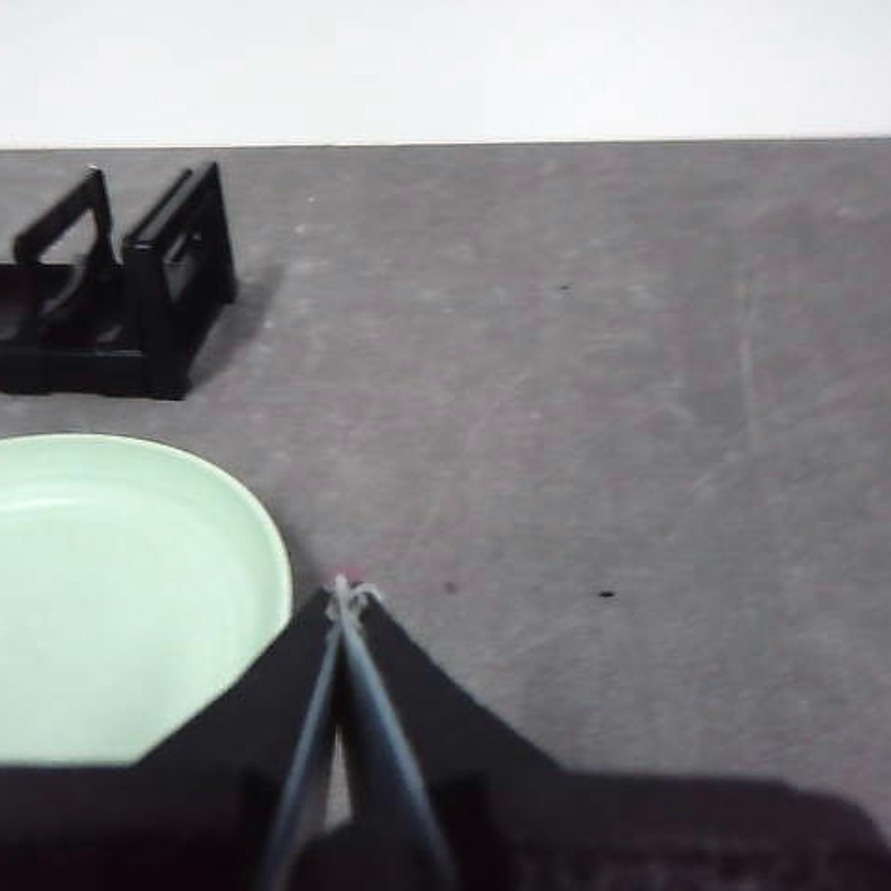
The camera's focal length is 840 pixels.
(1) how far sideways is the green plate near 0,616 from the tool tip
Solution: Left by 0.121 m.
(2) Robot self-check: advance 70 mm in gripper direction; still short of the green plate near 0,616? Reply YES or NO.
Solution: YES.
